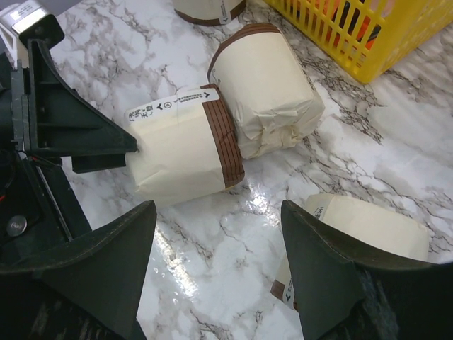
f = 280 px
The yellow basket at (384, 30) sits 10.7 inches from the gripper's fingertips.
